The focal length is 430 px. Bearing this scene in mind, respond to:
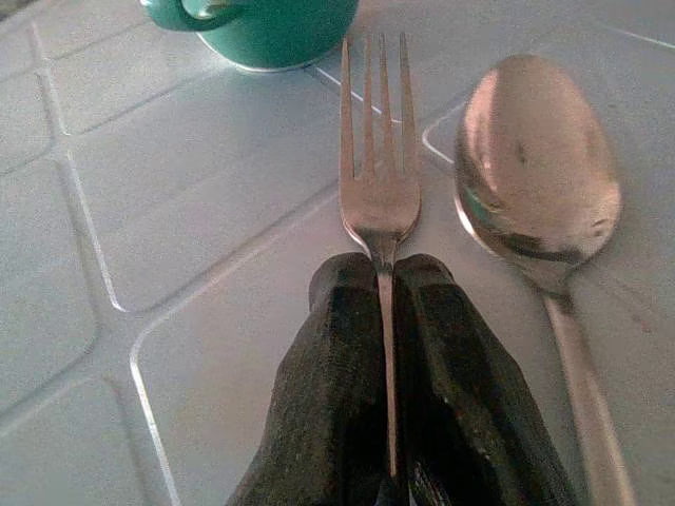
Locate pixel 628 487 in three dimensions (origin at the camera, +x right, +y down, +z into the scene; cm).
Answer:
(4.9, 4.0, 7.1)

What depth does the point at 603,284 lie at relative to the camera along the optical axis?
0.318 ft

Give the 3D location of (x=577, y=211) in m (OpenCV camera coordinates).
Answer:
(0.059, -0.009, 0.102)

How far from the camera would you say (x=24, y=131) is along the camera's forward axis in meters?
0.17

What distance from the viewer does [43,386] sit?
3.85 inches

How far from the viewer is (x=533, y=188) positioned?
0.346 ft

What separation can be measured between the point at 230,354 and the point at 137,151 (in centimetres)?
9.6

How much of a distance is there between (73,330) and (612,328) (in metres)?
0.13

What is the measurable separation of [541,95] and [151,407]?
0.13 meters

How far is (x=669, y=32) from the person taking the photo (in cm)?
16.1

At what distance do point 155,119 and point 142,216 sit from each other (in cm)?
5.6

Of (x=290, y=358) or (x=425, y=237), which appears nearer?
(x=290, y=358)

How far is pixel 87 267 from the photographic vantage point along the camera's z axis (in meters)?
0.12

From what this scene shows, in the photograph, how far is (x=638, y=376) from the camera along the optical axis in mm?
83

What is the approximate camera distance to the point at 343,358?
0.06m

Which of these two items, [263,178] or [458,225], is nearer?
[458,225]

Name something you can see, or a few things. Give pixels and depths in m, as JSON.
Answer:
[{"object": "fork", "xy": [380, 179], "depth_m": 0.126}, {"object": "spoon", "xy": [538, 170], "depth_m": 0.107}]

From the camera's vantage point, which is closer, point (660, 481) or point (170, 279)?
point (660, 481)
